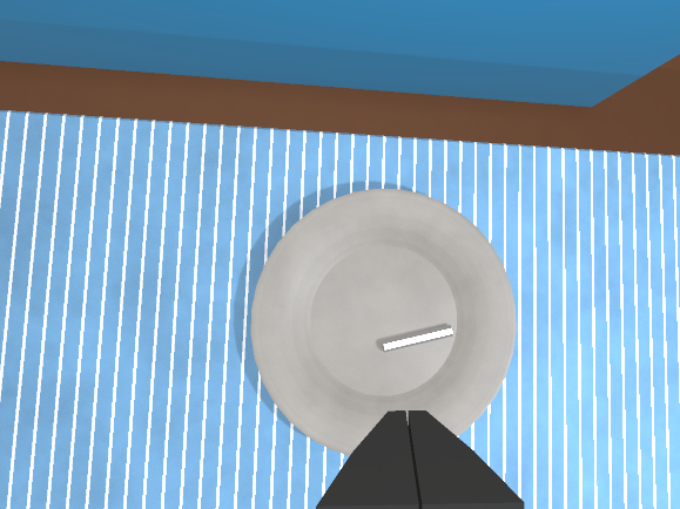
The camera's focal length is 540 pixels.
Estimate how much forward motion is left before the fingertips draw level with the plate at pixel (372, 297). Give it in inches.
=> 10.8
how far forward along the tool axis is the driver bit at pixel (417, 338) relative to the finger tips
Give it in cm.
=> 26.0
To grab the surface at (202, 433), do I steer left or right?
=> left
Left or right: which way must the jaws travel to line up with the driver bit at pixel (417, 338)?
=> right
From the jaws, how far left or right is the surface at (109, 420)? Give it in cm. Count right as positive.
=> -20.9
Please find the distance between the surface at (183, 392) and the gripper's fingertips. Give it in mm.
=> 311
